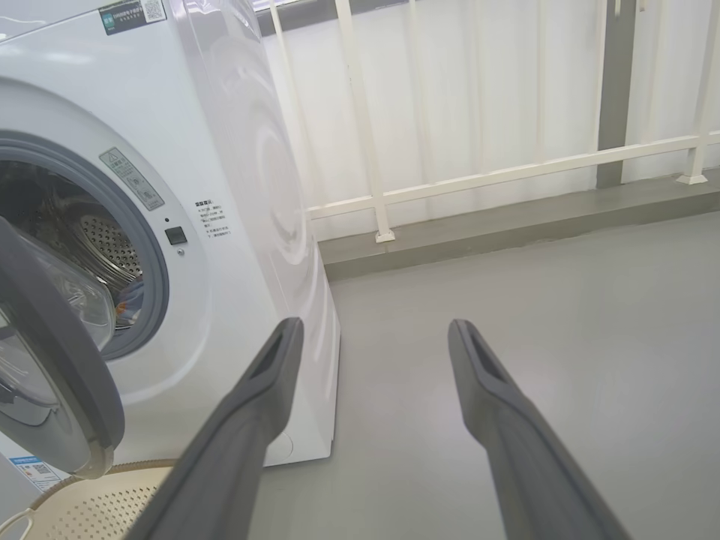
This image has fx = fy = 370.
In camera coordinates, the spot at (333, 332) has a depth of 0.87m.
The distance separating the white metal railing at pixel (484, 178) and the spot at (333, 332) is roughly 0.75m.
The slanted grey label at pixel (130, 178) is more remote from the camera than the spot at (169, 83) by 0.06m.
